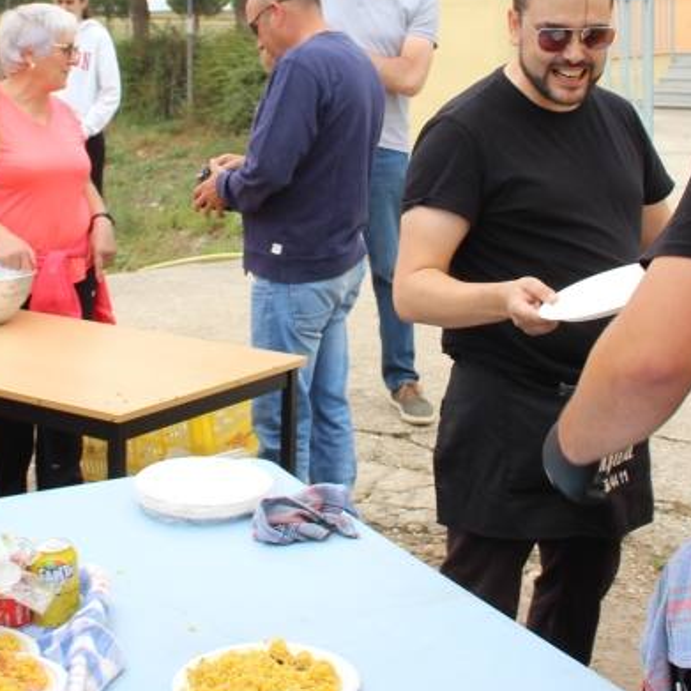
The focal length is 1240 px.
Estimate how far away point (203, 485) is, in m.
2.37
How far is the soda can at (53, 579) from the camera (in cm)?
184.3
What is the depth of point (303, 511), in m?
2.21
